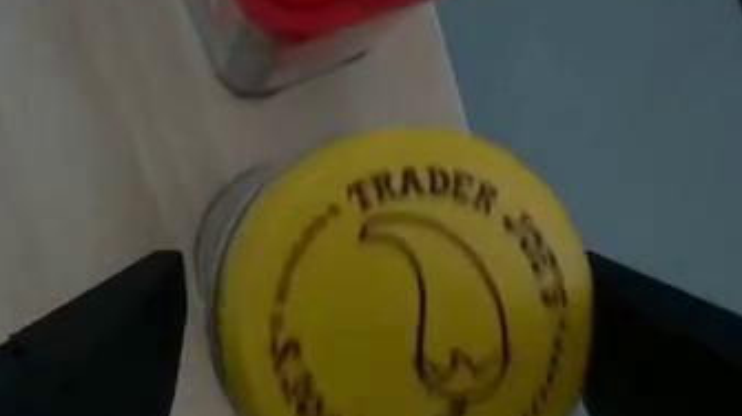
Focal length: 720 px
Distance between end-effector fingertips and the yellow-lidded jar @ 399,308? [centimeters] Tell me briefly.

roughly 2.3cm

